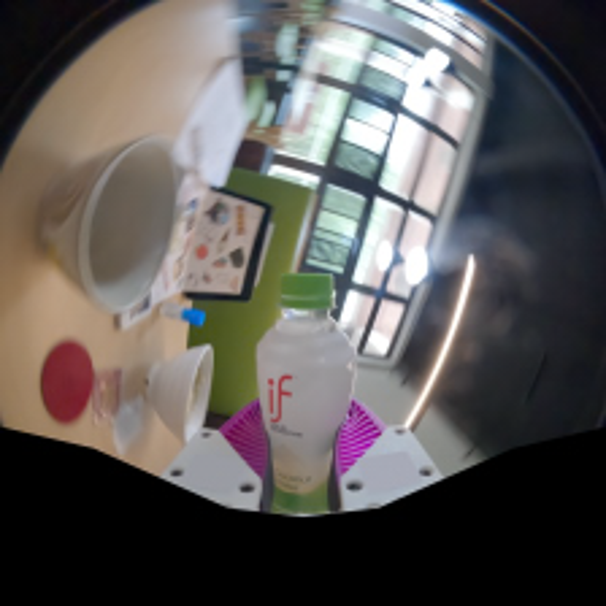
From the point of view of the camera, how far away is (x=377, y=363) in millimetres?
3308

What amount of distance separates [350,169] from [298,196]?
6.783 feet

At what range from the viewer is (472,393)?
200.1cm

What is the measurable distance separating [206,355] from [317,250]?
8.868 feet

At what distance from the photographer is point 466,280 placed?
3.049 feet

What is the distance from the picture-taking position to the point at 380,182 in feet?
8.779

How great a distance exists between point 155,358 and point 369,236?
3.001 m

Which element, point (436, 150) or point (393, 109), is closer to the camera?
point (393, 109)

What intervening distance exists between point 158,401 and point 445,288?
327.5 centimetres

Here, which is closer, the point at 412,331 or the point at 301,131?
the point at 301,131

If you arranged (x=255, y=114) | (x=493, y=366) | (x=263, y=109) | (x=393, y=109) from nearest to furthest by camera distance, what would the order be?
(x=255, y=114), (x=263, y=109), (x=493, y=366), (x=393, y=109)

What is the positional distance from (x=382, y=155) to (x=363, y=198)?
682 millimetres

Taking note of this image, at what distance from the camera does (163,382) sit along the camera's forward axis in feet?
1.003

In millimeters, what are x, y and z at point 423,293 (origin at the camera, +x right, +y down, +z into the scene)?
(1698, -120, 3050)

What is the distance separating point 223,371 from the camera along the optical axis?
3.817 ft

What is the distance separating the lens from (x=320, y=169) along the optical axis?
2.601 metres

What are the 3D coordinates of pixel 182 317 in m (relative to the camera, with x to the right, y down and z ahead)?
(-0.198, 0.026, 0.354)

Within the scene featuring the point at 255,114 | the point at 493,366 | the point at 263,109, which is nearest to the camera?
the point at 255,114

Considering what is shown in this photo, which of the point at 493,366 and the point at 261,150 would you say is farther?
the point at 261,150

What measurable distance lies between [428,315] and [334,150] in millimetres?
2525

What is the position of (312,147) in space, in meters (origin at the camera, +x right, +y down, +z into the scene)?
(0.115, -1.924, 2.495)

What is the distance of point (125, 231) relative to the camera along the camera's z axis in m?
0.140

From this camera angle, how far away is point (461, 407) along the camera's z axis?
2069 mm
